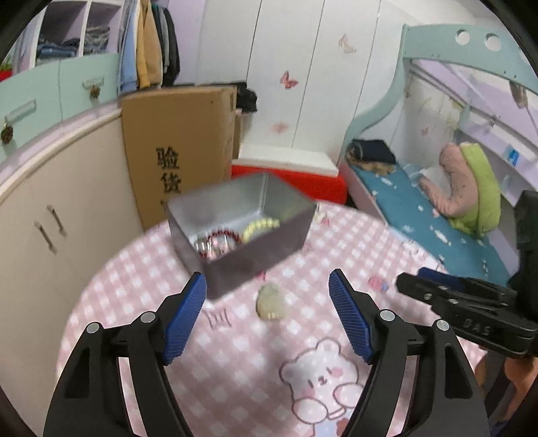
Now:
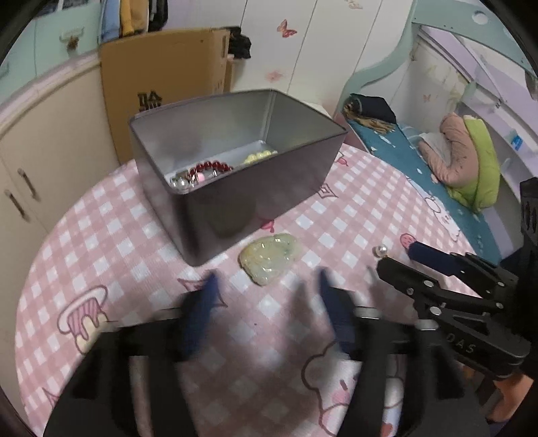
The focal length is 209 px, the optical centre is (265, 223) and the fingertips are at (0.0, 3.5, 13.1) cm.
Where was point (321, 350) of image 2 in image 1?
[294, 357]
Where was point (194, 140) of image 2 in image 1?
[209, 211]
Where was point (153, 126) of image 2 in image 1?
[181, 206]
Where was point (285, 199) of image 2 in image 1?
[275, 256]
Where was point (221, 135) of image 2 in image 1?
[230, 207]
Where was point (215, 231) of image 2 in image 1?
[225, 280]
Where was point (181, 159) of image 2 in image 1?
[200, 224]
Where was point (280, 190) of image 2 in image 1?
[272, 250]
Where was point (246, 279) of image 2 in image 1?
[245, 310]
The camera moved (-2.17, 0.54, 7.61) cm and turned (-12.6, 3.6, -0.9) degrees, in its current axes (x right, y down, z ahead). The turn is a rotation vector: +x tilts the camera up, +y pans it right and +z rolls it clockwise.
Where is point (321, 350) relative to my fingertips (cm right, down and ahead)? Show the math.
In image 1: (294, 357)
Lens distortion: too large to triangulate
Depth: about 11.1 cm
Right of the camera: about 3.5 cm
Down from the camera: about 8.1 cm
Offset = (right, down, depth) - fingertips = (3.5, 8.1, 11.1) - (0.0, 3.5, 13.1) = (3.5, 4.6, -2.0) cm
Would the fingertips close on that exact spot? no
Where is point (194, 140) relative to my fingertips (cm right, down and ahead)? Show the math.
In image 1: (209, 211)
Lens distortion: too large to triangulate
Depth: about 16.7 cm
Right of the camera: about -6.3 cm
Down from the camera: about -7.4 cm
Offset = (right, down, depth) - fingertips = (-6.3, -7.4, 16.7) - (0.0, 3.5, 13.1) = (-6.3, -10.9, 3.6) cm
Would the fingertips close on that exact spot? no
